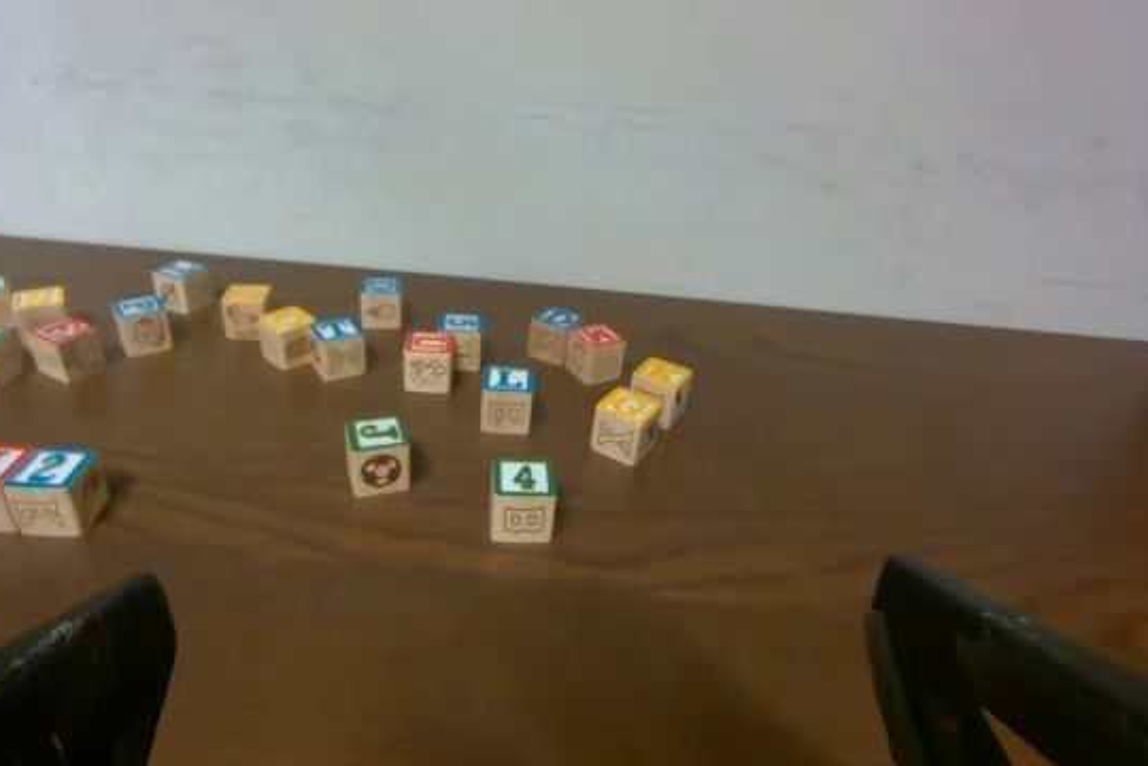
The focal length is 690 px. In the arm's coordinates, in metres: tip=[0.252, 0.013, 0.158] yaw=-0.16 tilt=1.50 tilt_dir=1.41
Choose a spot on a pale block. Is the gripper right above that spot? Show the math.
Pale block: pixel (630, 407)
Where the gripper would land: below the picture
Gap right in the picture ≈ 0.075 m
Gap up in the picture ≈ 0.275 m
Picture right, in the arm's axes = (cos(yaw), sin(yaw)) = (cos(-0.16), sin(-0.16)) = (0.987, -0.159)
Picture up, in the arm's axes = (-sin(yaw), cos(yaw)) = (0.159, 0.987)
Move = gap right * picture right + gap up * picture up = 0.075 * (0.987, -0.159) + 0.275 * (0.159, 0.987) = (0.118, 0.260) m
Goal = tip + move = (0.252, 0.013) + (0.118, 0.260) = (0.370, 0.273) m
Length of the move = sqrt(0.118^2 + 0.260^2) = 0.286 m
Lined up (within 0.02 m)? 0.286 >= 0.02, so no
